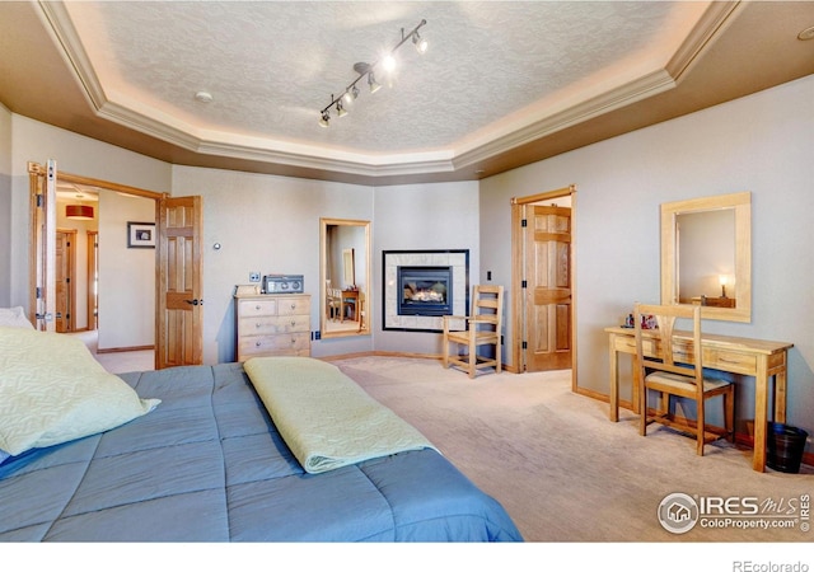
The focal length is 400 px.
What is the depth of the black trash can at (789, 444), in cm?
240.6
